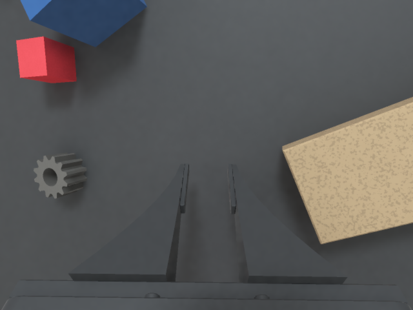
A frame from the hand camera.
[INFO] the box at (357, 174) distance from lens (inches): 4.3
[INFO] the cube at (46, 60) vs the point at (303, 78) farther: cube at (46, 60)
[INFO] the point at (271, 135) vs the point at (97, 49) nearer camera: point at (271, 135)
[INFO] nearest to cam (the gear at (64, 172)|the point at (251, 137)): point at (251, 137)
